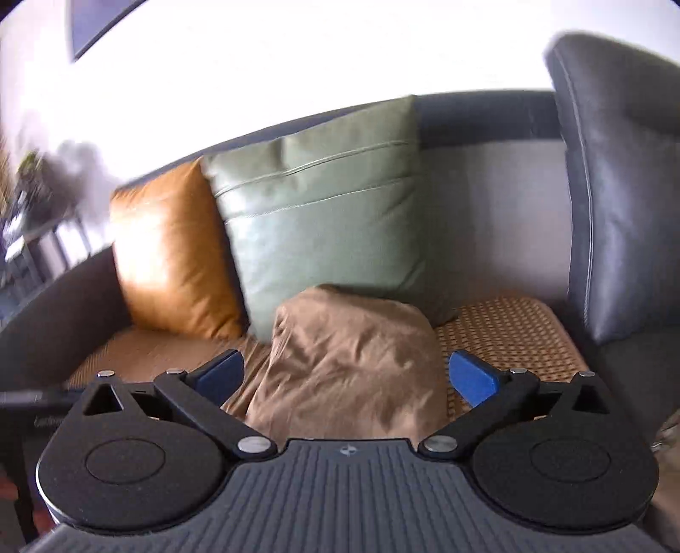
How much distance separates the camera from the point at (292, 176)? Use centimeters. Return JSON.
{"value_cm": 46.0}

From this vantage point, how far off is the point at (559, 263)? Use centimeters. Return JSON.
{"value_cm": 49.4}

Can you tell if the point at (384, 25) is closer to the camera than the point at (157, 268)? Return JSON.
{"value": true}

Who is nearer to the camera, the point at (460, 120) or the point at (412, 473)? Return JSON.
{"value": "point at (412, 473)"}

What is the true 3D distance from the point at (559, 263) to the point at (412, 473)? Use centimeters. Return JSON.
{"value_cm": 59.0}

